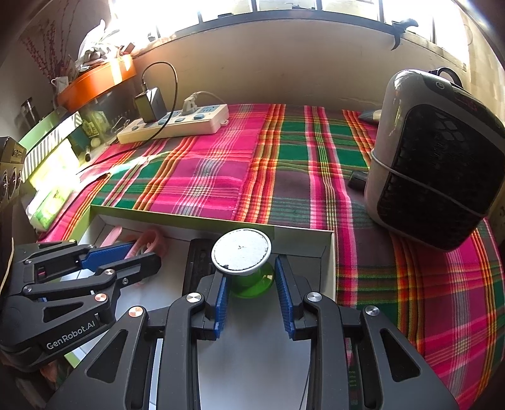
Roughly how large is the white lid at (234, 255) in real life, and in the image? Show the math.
True size ≈ 3.3 cm
Opposite edges: (216, 268), (266, 235)
Size in the image = sqrt((266 - 216)^2 + (268 - 235)^2) = 60 px
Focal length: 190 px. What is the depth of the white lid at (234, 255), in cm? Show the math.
Distance = focal length * true size / size in the image = 190 * 3.3 / 60 = 10.4 cm
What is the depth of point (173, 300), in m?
0.126
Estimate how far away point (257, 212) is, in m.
0.174
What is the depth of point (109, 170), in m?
0.278
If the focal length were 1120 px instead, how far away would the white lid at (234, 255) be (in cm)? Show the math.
Distance = focal length * true size / size in the image = 1120 * 3.3 / 60 = 61.6 cm
